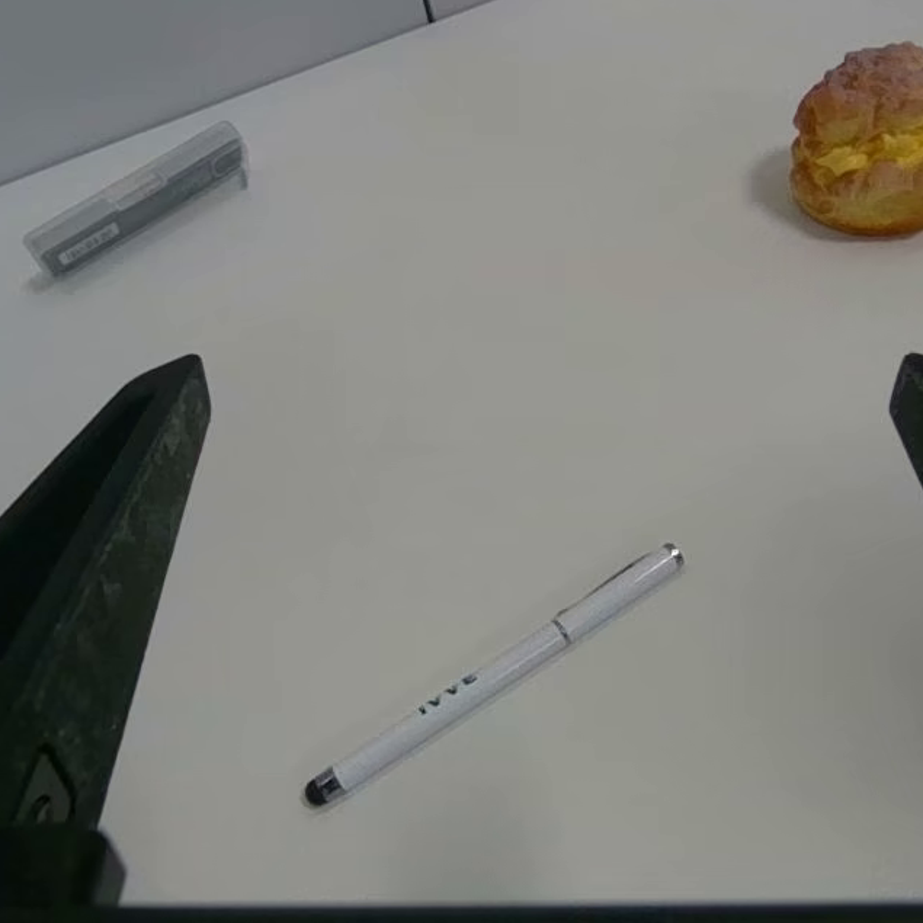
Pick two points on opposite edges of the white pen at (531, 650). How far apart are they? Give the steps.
Physical size ≈ 14.0 cm
Edges: (307, 802), (679, 551)
Size in pixels = √((679 − 307)² + (802 − 551)²) = 449 px
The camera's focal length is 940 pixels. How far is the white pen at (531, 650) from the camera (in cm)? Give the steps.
Distance from the camera = focal length × physical size ÷ size in pixels = 940 × 14.0 ÷ 449 = 29.3 cm
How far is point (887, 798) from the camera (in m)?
0.251
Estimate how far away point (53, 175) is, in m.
0.589
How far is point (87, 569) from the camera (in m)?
0.086
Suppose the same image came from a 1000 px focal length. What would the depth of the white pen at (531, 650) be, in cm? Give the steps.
Distance from the camera = focal length × physical size ÷ size in pixels = 1000 × 14.0 ÷ 449 = 31.2 cm
